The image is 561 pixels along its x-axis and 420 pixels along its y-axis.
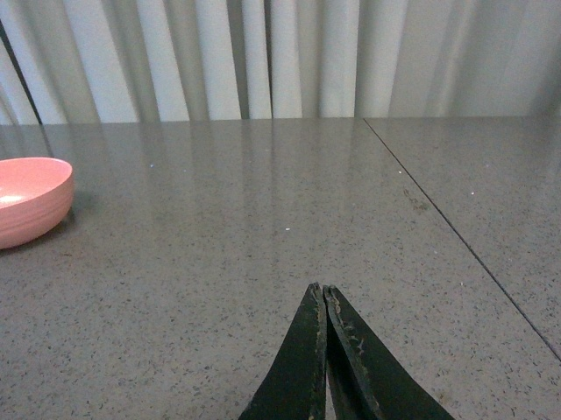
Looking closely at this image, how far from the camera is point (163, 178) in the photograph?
47.4 centimetres

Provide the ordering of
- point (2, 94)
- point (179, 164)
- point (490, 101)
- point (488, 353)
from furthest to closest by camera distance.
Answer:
point (490, 101)
point (2, 94)
point (179, 164)
point (488, 353)

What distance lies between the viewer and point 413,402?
2.33 inches

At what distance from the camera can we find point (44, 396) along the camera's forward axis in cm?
20.6

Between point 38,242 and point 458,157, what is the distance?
0.559 metres

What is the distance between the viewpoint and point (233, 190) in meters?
0.439

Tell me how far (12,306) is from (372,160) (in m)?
0.455

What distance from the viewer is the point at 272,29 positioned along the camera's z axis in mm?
643

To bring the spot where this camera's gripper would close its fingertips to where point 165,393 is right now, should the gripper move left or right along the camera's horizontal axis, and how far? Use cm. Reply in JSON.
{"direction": "left", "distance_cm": 7.7}

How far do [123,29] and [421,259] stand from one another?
660 mm

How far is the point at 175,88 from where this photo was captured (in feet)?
2.242

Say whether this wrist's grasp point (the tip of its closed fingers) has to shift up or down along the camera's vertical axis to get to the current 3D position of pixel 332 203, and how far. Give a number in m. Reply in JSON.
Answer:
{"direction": "up", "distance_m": 0.035}

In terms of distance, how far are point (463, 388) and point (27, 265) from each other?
357 mm

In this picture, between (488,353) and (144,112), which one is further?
(144,112)

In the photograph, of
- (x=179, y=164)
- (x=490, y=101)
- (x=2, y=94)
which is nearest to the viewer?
(x=179, y=164)

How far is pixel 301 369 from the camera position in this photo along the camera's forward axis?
6.6 centimetres

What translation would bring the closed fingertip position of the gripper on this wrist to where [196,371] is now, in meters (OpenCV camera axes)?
(-0.061, 0.077, 0.118)

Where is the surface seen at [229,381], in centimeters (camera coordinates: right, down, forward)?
(-3.2, 10.2, 21.2)

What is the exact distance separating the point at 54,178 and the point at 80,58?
40.5 cm

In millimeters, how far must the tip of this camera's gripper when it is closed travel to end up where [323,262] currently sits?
213

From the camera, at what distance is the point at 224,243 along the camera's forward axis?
338mm

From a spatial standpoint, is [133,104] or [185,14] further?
[133,104]

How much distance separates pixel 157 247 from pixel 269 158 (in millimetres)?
250

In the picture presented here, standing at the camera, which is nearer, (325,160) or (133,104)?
(325,160)

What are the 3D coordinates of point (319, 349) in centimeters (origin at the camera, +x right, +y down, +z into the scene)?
(0.8, 2.8, 7.2)

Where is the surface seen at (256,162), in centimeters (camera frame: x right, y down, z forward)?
(-3.6, -7.8, 52.1)

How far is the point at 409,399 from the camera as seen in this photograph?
0.060 m
